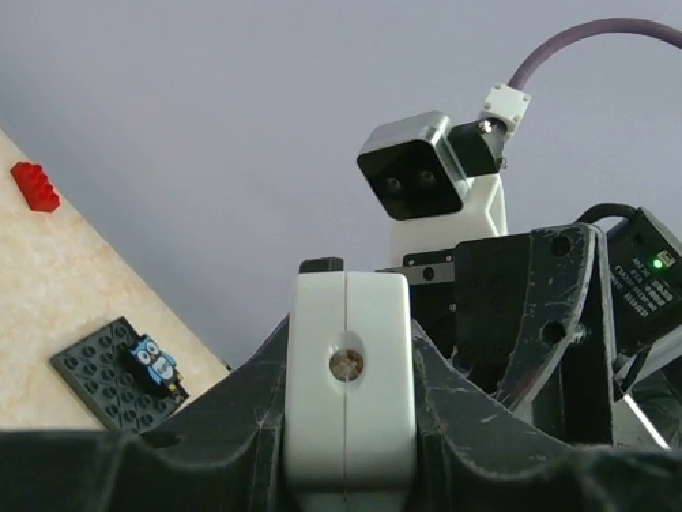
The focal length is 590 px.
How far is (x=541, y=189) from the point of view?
2.586 feet

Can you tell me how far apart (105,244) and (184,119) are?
0.660ft

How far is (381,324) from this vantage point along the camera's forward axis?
9.5 centimetres

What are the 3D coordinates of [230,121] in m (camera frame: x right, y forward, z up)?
(-0.150, 0.804, 0.183)

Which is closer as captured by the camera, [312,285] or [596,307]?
[312,285]

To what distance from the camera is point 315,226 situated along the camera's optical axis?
0.836 meters

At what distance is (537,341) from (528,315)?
0.036ft

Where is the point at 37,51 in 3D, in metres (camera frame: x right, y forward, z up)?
(-0.414, 0.802, 0.279)

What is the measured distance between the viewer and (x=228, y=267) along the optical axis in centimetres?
86.9

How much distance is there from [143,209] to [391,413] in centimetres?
82.5

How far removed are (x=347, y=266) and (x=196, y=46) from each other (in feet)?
1.184

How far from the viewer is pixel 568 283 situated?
200 millimetres

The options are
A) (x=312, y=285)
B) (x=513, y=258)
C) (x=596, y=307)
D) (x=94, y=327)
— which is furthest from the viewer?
(x=94, y=327)

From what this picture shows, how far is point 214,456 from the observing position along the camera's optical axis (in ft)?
0.213

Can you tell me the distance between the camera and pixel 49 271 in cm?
67.7

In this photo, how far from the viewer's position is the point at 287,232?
2.765 ft

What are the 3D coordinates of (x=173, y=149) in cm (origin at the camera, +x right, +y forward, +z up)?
(-23.4, 82.4, 14.9)

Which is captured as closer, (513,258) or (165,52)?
(513,258)

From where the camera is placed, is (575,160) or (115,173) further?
(115,173)

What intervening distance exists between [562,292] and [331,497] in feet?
0.448

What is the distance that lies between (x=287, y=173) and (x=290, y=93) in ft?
0.354

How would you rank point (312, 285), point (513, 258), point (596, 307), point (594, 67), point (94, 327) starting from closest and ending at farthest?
point (312, 285), point (596, 307), point (513, 258), point (94, 327), point (594, 67)

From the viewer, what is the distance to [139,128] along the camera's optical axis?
82.0cm
